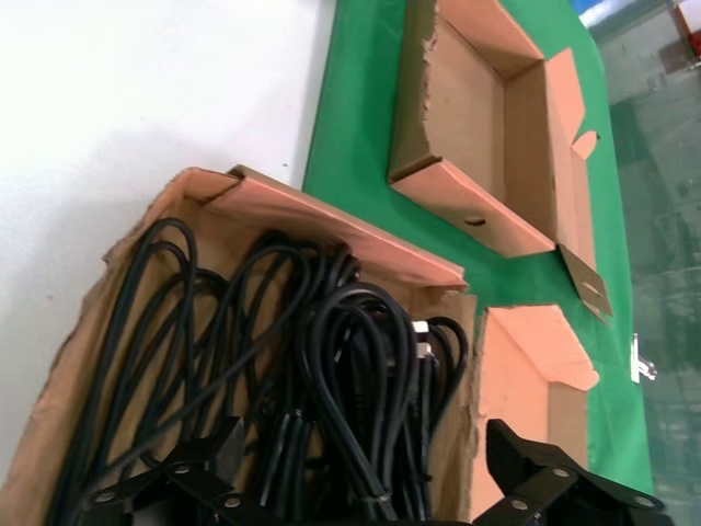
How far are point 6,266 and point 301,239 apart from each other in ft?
0.480

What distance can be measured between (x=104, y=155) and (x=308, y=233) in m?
0.114

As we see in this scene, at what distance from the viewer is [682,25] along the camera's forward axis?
5.081 metres

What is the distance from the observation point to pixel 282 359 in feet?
0.760

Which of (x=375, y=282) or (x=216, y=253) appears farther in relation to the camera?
(x=375, y=282)

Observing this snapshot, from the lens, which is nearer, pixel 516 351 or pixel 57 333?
pixel 57 333

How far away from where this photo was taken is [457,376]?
11.23 inches

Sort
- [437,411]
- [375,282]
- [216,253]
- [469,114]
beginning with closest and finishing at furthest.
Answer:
1. [216,253]
2. [437,411]
3. [375,282]
4. [469,114]

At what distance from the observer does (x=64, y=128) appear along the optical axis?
0.208 meters

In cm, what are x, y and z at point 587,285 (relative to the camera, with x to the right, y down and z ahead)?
(24.7, 2.2, 44.8)

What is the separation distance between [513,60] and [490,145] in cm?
11.7

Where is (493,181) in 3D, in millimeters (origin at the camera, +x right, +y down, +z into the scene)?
(149, -88, 452)

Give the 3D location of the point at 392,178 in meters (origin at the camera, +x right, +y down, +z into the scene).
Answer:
(0.031, -0.068, 0.337)

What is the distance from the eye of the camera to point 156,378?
0.661 feet

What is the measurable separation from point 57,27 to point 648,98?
4756 millimetres

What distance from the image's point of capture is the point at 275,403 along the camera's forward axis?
228 mm

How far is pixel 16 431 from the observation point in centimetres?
17.2

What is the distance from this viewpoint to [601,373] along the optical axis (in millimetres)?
510

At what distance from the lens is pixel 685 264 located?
3.267m

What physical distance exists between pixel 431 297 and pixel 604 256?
0.405 m

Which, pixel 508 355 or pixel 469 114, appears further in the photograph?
pixel 469 114

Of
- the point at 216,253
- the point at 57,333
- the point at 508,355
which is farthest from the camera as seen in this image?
the point at 508,355

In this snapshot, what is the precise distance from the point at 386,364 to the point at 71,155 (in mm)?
189
